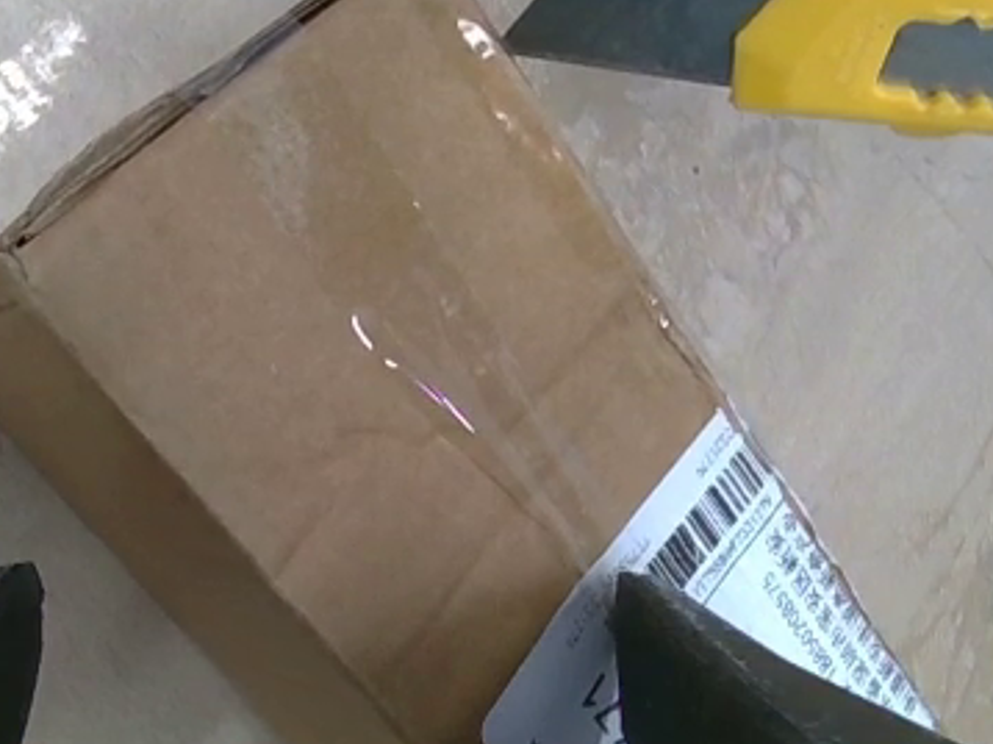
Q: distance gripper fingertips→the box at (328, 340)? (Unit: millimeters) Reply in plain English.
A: The Euclidean distance from the gripper fingertips to the box at (328, 340) is 39 millimeters.
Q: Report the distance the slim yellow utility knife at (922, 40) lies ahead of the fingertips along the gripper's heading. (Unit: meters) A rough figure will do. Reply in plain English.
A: Ignoring sideways offset, the slim yellow utility knife at (922, 40) is ahead of the fingertips along the gripper's pointing direction by 0.04 meters.
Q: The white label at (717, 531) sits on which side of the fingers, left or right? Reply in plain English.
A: To reach the white label at (717, 531), the hand has to go right.
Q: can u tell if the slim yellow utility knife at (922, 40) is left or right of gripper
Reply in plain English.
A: Relative to the gripper, the slim yellow utility knife at (922, 40) is on the right.
